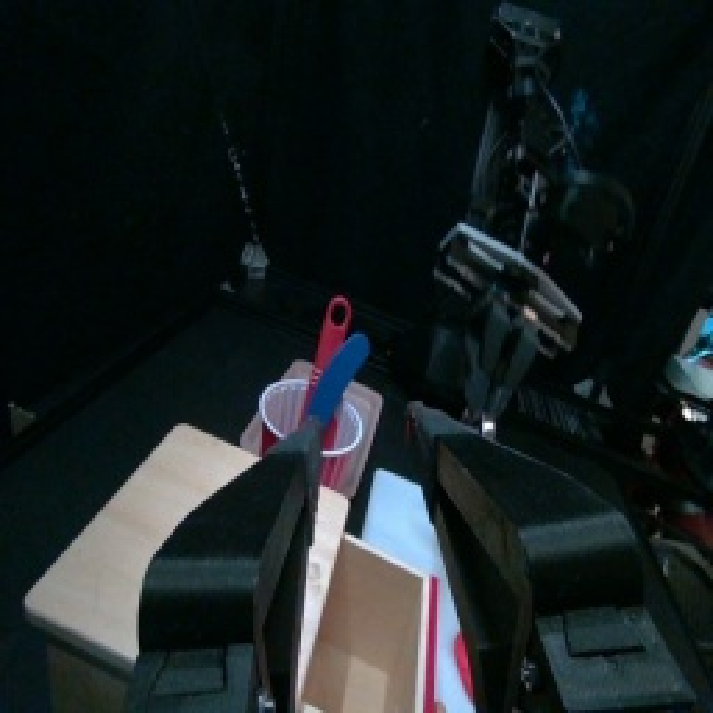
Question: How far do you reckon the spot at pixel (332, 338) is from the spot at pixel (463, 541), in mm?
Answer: 340 millimeters.

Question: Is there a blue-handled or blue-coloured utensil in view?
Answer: Yes, a long blue utensil or handle is in view near the cup.

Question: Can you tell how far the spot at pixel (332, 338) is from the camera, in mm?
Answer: 446 millimeters.

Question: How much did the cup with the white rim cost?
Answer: The photo can't show that.

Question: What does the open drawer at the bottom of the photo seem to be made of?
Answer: It seems to be made mostly of light-coloured wood.

